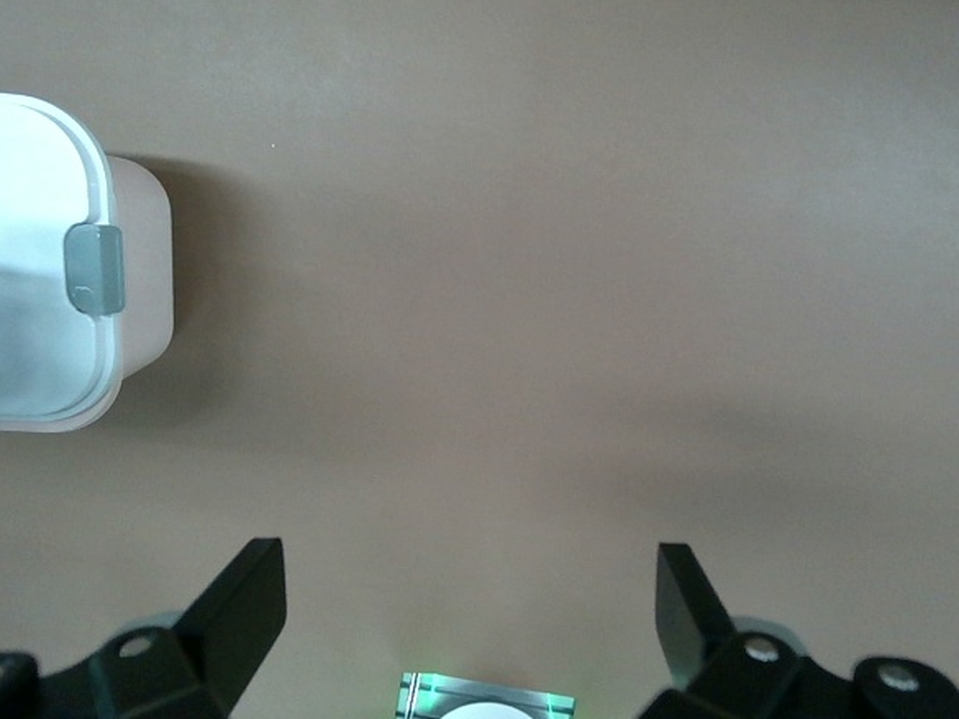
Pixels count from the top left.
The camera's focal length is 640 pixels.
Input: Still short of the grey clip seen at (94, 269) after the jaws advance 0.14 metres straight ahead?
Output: yes
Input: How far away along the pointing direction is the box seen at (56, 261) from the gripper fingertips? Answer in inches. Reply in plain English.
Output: In the gripper's forward direction, the gap from the tips to the box seen at (56, 261) measures 11.6 inches.
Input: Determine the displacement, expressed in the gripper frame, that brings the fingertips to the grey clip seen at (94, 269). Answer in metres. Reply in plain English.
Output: Using the gripper's own axes, the move from the fingertips to the grey clip seen at (94, 269) is 0.289 metres left, 0.068 metres up and 0.296 metres forward.
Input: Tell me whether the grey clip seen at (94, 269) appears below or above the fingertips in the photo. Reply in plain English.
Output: The grey clip seen at (94, 269) appears above the fingertips in the photo.
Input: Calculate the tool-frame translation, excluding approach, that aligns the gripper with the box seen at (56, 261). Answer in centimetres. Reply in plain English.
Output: In the gripper's frame, pointing the fingers straight at the box seen at (56, 261) calls for a shift of 31.4 centimetres left and 7.4 centimetres up.
